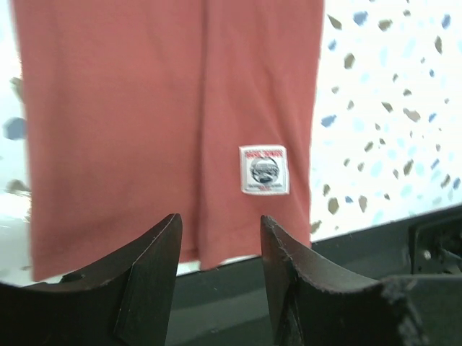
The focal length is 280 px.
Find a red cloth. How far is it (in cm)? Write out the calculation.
Position in the image: (146, 91)
Edges: (28, 139), (310, 139)
Span in pixels = 310 − 28 = 282 px
Physical span ≈ 22.7 cm
Distance = focal length × physical span / span in pixels = 280 × 22.7 / 282 = 22.5 cm
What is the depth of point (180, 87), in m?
0.219
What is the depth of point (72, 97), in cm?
19.5
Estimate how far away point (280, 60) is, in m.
0.245
